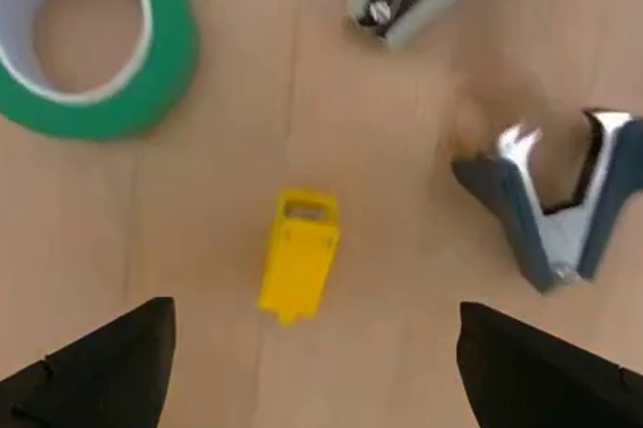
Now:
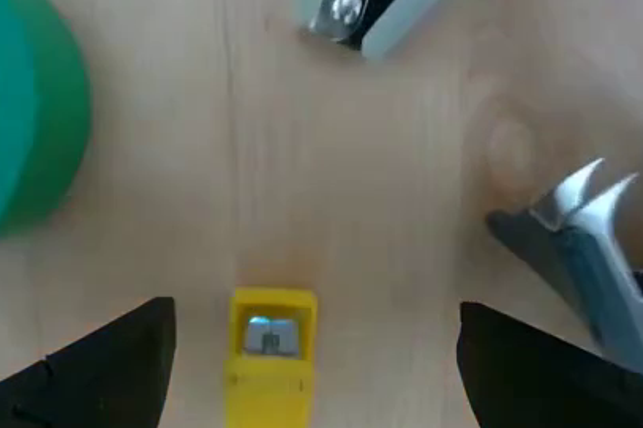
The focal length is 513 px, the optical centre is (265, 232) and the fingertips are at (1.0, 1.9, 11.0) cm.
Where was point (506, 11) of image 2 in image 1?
[479, 28]
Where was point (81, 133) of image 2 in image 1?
[191, 76]
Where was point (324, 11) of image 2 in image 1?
[367, 12]
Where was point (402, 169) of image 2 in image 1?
[400, 126]
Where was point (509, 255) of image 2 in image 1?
[463, 193]
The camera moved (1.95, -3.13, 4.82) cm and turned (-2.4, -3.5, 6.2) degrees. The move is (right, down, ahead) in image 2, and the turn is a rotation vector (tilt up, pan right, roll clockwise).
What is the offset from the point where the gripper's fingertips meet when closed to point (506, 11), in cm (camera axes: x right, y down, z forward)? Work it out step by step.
In image 1: (479, 28)
Lens distortion: small, but the shift is too small to rely on once the turn is undone
Depth ≈ 10.0 cm
Right of the camera = (x − centre x) × depth / focal length = (506 − 265) × 10.0 / 513 = 4.7 cm
Down from the camera = (y − centre y) × depth / focal length = (11 − 232) × 10.0 / 513 = -4.3 cm
From the fingertips = (right, down, depth) − fingertips = (4.7, -4.3, 10.0) − (1.0, 1.9, 11.0) = (3.7, -6.2, -1.0) cm
Is that point where the fingertips would close? no
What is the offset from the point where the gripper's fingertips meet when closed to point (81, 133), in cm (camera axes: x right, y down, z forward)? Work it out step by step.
In image 1: (191, 76)
Lens distortion: small
With the camera's turn undone = (191, 76) rotated by (2.4, 3.5, -6.2) degrees = (204, 61)
Parallax in x = 204 − 81 = 123 px
Pixels from centre = 204 − 265 = -61 px
Depth = (focal length × move right − pixels from centre × move ahead) / parallax = (513 × 1.95 − (-61) × 4.82) / 123 = (1000.35 − (-294.02)) / 123 = 1294.37 / 123 = 10.5 cm
Right of the camera = (x − centre x) × depth / focal length = (81 − 265) × 10.5 / 513 = -3.8 cm
Down from the camera = (y − centre y) × depth / focal length = (133 − 232) × 10.5 / 513 = -2.0 cm
From the fingertips = (right, down, depth) − fingertips = (-3.8, -2.0, 10.5) − (1.0, 1.9, 11.0) = (-4.8, -3.9, -0.5) cm
Is that point where the fingertips would close? no
